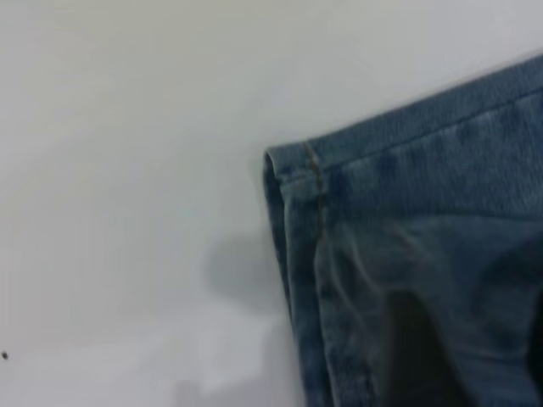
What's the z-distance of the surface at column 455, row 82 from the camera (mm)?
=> about 185 mm
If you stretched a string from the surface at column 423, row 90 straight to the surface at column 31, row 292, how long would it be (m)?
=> about 0.152 m
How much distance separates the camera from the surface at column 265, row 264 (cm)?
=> about 17.5 cm
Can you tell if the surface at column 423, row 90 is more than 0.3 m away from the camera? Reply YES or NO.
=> NO
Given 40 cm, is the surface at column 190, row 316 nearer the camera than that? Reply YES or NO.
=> YES
